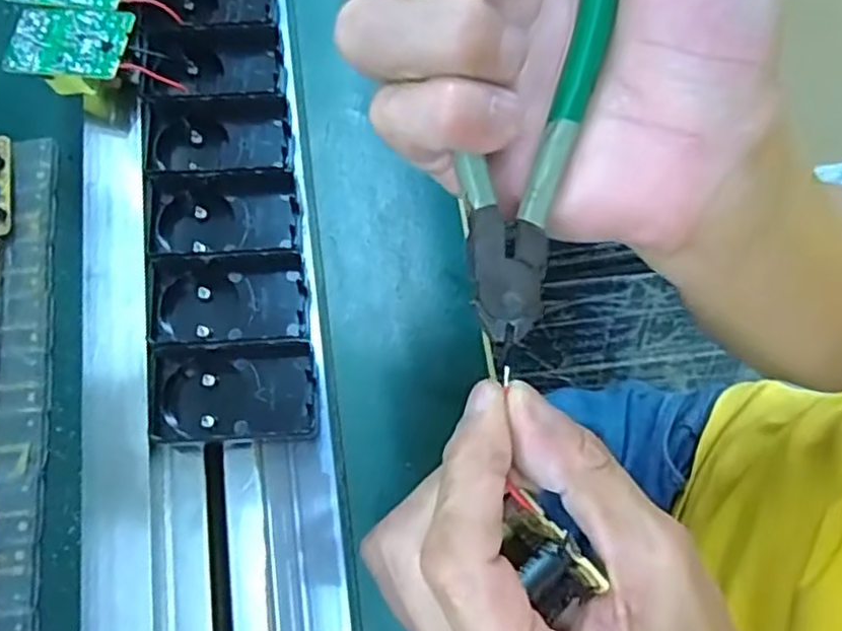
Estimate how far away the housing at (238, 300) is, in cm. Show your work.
Opposite edges: (150, 302), (308, 298)
Physical size ≈ 7.4 cm
Size in pixels = √((308 − 150)² + (302 − 298)²) = 158 px
Focal length ≈ 680 px
Depth = focal length × physical size / size in pixels = 680 × 7.4 / 158 = 31.8 cm
